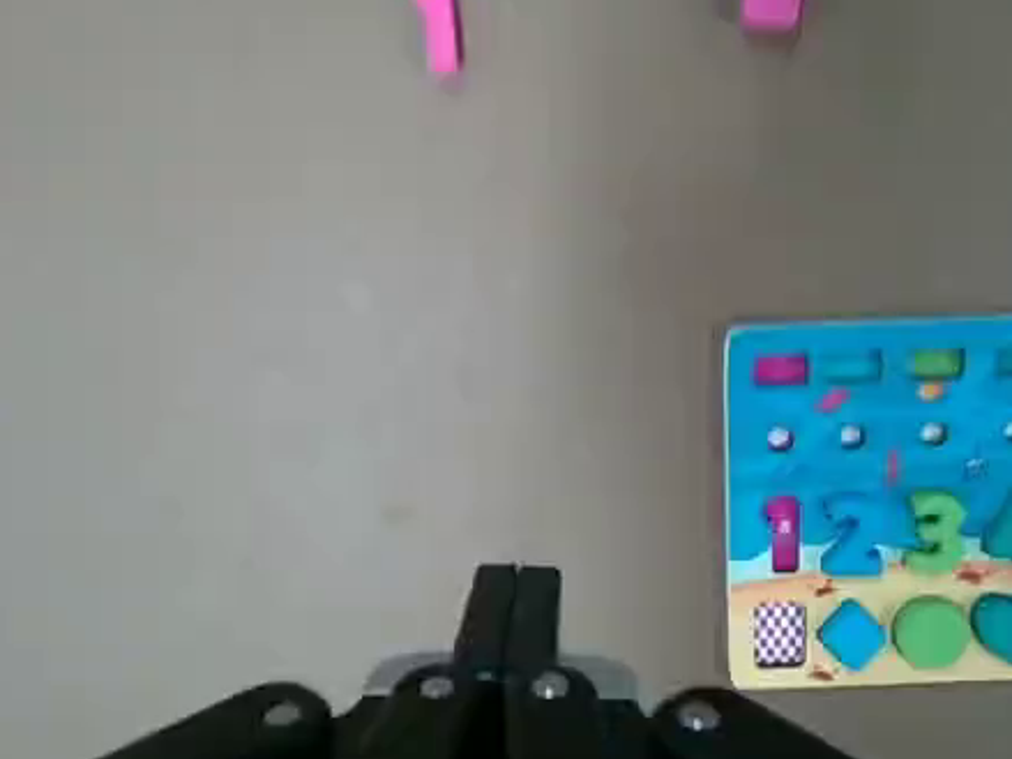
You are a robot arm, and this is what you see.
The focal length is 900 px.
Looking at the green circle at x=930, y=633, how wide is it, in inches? around 1.4 inches
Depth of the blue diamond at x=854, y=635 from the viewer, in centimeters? around 42.5 centimeters
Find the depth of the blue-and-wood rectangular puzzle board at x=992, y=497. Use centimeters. around 41.6 centimeters
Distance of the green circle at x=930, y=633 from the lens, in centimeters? around 42.2 centimeters
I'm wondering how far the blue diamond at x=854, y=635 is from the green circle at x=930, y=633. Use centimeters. around 3.6 centimeters
